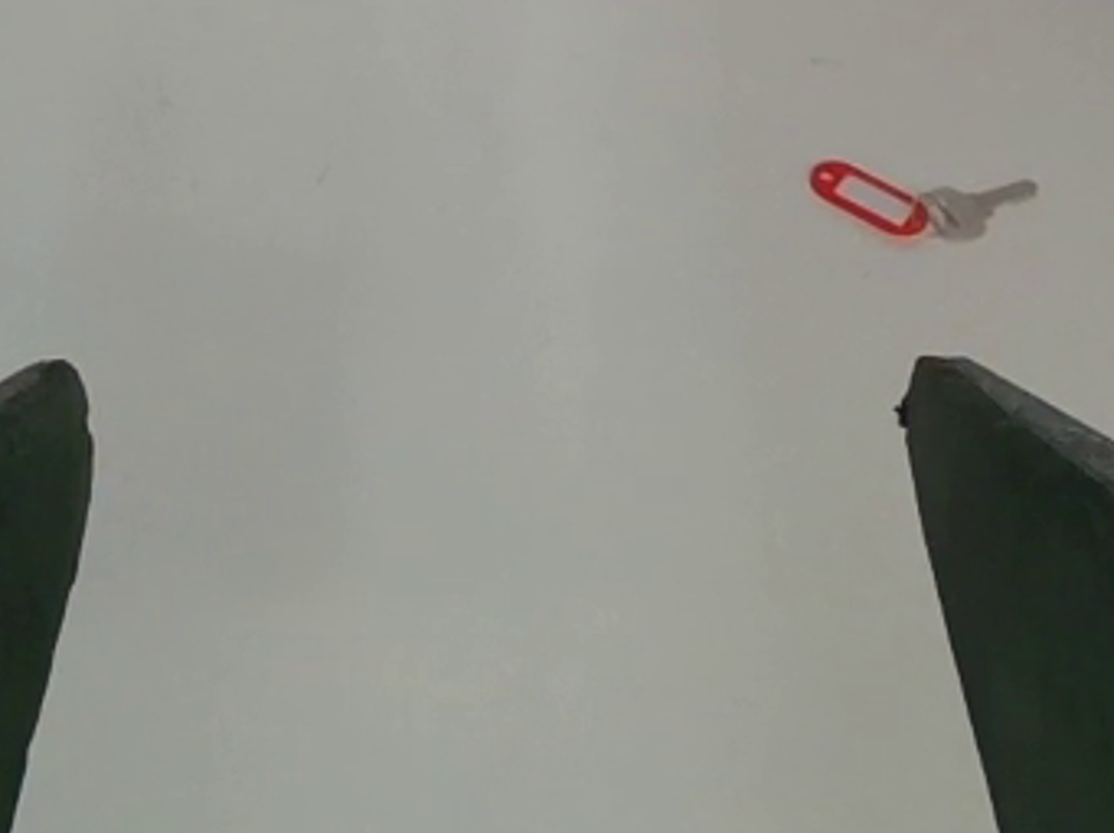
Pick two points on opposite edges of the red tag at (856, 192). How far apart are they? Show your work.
Real size ~ 4.9 cm
Edge pixels: (812, 170), (926, 227)
Size in pixels = sqrt((926 - 812)**2 + (227 - 170)**2) = 127 px
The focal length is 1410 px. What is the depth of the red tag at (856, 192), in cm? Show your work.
Depth = focal length * real size / size in pixels = 1410 * 4.9 / 127 = 54.4 cm
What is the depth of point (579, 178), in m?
0.542
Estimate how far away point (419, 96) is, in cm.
56.1
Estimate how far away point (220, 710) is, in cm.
40.2
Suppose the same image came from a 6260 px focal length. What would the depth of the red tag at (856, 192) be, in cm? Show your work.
Depth = focal length * real size / size in pixels = 6260 * 4.9 / 127 = 241.5 cm
